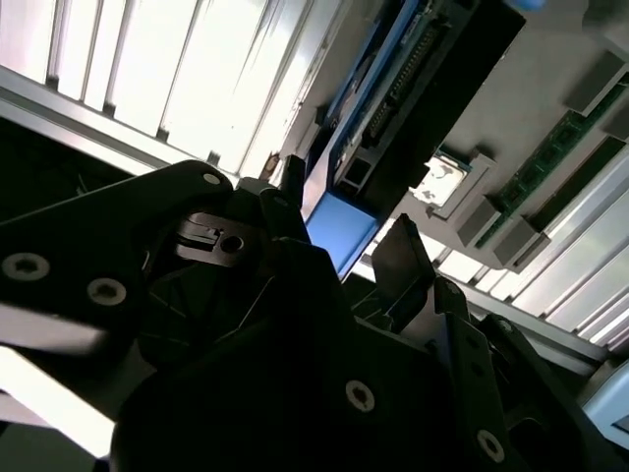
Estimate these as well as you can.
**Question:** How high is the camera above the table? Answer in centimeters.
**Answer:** 27.4

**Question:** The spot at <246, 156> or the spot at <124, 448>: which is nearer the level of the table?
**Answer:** spot at <246, 156>

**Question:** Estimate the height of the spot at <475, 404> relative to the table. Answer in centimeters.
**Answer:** 22.4

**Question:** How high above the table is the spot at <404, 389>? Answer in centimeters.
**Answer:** 22.2

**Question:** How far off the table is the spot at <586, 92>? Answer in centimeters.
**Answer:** 2.2

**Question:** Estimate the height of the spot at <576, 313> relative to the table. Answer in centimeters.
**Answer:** 0.0

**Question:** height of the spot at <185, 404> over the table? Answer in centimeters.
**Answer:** 23.7

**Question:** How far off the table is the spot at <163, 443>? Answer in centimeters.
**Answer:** 24.3

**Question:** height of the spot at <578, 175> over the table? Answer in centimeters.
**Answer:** 1.6

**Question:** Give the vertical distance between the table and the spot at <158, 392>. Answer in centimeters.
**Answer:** 23.6

